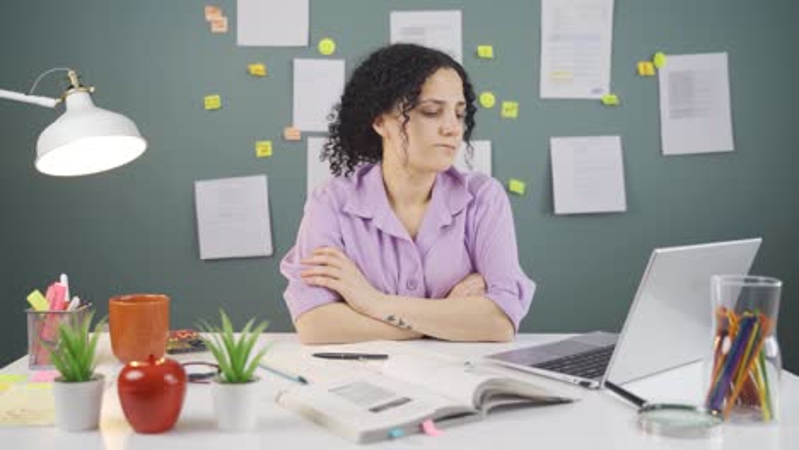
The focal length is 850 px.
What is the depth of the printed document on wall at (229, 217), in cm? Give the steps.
Edges: (234, 177), (234, 258)
Actual size ≈ 29.1 cm
Apparent size = 258 - 177 = 81 px
Depth = focal length · actual size / apparent size = 850 · 29.1 / 81 = 305.4 cm
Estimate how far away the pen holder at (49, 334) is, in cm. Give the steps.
Edges: (26, 309), (92, 309)
Actual size ≈ 11.1 cm
Apparent size = 92 - 26 = 66 px
Depth = focal length · actual size / apparent size = 850 · 11.1 / 66 = 143.0 cm
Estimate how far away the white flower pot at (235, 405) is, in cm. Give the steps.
Edges: (235, 383), (235, 431)
Actual size ≈ 6.1 cm
Apparent size = 431 - 383 = 48 px
Depth = focal length · actual size / apparent size = 850 · 6.1 / 48 = 108.0 cm
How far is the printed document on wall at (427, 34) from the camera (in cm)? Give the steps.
Edges: (389, 36), (462, 36)
Actual size ≈ 26.3 cm
Apparent size = 462 - 389 = 73 px
Depth = focal length · actual size / apparent size = 850 · 26.3 / 73 = 306.2 cm
